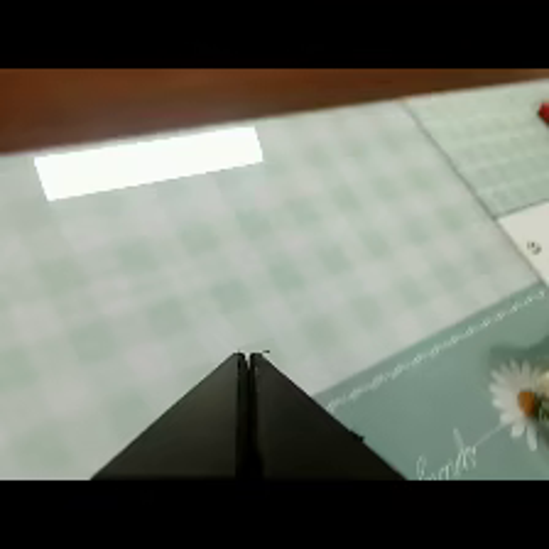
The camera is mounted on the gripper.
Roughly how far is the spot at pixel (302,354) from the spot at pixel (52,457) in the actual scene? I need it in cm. Straight line: 27.3 cm.
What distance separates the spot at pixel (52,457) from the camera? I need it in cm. Looks like 48.4 cm.
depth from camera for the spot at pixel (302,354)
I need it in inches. It's roughly 25.0 in from the lens.
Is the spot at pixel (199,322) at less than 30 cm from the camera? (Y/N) N
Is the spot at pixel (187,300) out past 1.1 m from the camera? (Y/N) N
